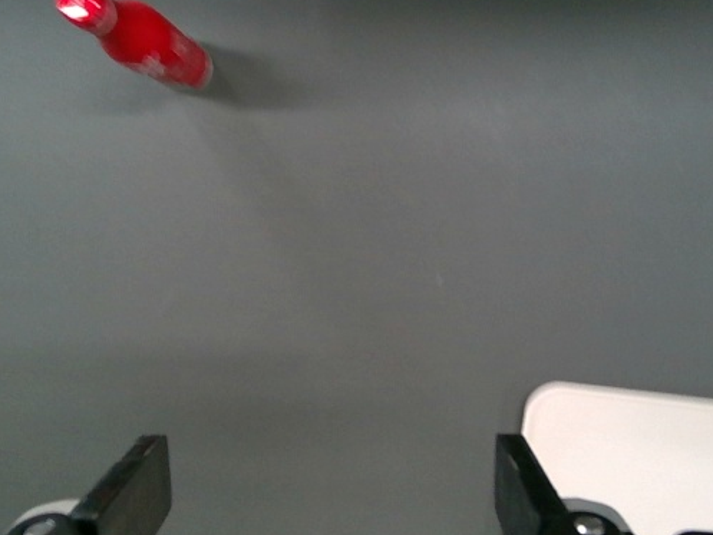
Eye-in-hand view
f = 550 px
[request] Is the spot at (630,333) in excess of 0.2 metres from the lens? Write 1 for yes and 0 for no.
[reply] 1
